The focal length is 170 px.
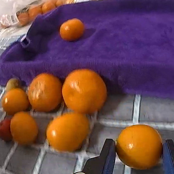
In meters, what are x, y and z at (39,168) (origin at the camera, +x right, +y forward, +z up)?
(-0.050, 0.148, -0.074)

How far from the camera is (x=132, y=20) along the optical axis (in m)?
0.287

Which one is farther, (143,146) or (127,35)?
(127,35)

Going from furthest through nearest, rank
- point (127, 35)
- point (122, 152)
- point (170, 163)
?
point (127, 35) > point (122, 152) > point (170, 163)

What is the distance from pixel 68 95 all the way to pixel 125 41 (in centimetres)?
12.9

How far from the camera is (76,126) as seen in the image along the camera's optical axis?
0.144 meters

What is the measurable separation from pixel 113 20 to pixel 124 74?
0.180 m

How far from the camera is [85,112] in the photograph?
160 millimetres

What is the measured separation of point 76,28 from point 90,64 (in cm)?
12.0

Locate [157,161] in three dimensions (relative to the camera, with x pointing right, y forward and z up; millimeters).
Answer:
(43, 96, -47)

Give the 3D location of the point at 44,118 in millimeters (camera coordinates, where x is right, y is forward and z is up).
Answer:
(-49, 191, -34)

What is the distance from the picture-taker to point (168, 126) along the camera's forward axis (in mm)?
138

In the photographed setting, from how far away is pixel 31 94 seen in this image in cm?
18.7

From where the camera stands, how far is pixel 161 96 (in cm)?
15.8

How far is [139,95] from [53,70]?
3.93 inches

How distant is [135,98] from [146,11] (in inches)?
7.91

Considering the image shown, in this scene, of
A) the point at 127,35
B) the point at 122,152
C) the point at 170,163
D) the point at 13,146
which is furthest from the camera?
the point at 127,35

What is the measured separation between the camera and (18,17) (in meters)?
0.423

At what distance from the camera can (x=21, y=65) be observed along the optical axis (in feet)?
0.721

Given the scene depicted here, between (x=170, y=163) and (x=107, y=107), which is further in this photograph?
(x=107, y=107)

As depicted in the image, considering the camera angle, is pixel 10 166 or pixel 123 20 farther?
pixel 123 20

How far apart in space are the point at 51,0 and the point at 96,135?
431 mm

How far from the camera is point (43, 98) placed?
18.1 centimetres
